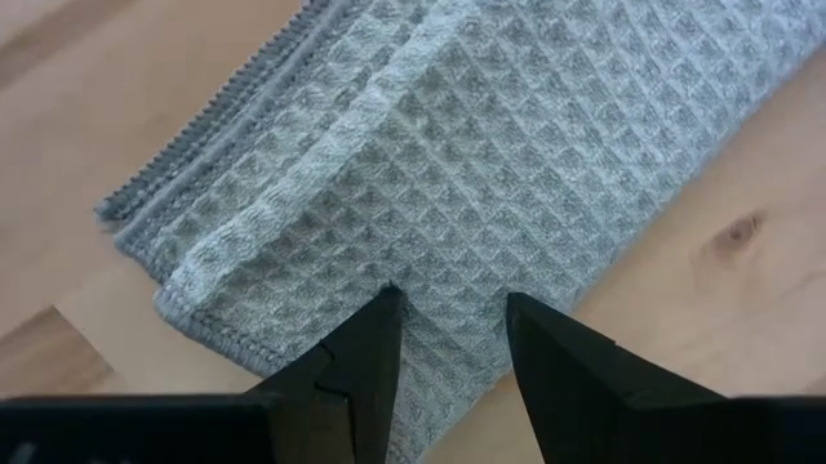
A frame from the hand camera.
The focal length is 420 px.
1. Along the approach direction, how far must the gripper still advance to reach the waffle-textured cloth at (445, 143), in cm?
0.6
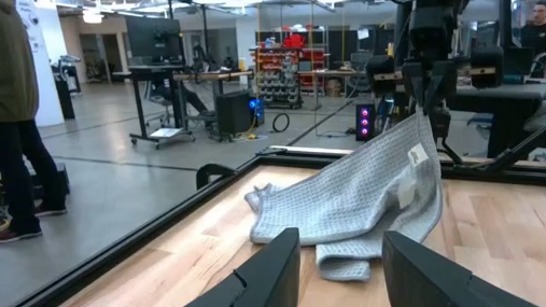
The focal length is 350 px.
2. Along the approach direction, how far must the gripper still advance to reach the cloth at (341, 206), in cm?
34.3
